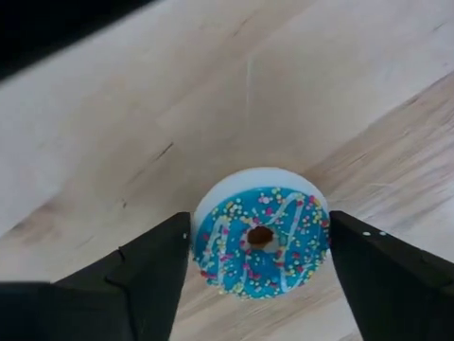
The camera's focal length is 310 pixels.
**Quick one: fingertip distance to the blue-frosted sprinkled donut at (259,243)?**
0.9 centimetres from the fingertips.

